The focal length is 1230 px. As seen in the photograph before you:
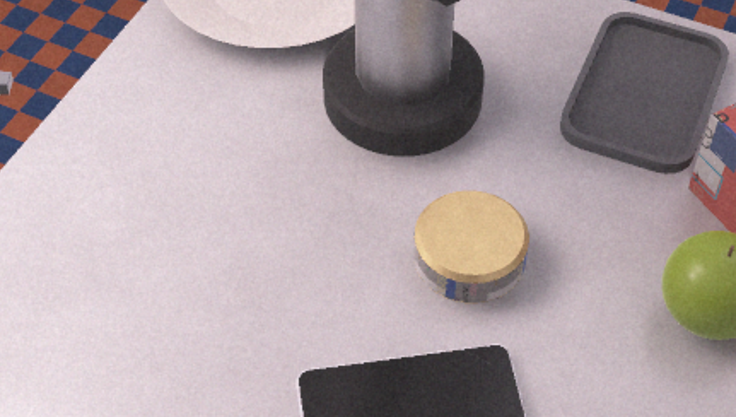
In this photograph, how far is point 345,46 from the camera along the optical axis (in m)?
1.033

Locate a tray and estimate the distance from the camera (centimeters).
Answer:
(644,93), 104.2 centimeters

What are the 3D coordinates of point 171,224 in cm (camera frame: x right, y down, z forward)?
(-15.4, 1.3, 96.4)

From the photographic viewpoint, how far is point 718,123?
0.910 meters

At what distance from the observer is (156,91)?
3.450 feet

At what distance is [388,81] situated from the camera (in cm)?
97.4

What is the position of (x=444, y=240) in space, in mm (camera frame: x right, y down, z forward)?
(57, 23, 910)

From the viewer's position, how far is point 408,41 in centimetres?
93.7

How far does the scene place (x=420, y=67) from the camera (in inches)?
37.82

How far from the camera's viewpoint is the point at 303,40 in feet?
3.476

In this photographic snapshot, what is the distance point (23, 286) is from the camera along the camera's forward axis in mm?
930
